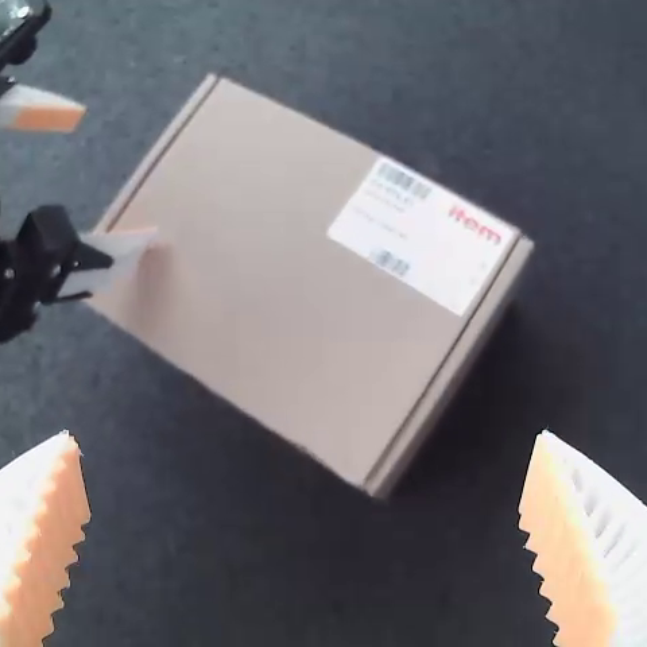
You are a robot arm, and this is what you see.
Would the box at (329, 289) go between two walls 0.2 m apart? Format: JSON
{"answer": true}
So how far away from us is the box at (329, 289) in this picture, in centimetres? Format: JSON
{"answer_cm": 31}
